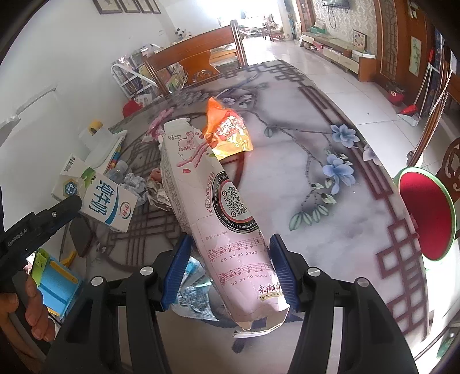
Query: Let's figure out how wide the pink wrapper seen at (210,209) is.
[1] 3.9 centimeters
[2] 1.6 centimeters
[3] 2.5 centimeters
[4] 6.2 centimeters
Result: 1
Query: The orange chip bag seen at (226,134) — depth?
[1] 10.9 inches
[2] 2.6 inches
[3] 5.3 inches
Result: 1
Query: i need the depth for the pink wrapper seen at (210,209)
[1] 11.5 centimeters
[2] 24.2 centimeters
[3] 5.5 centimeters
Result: 1
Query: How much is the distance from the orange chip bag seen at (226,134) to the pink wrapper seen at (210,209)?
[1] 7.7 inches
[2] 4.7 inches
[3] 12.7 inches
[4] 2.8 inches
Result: 1
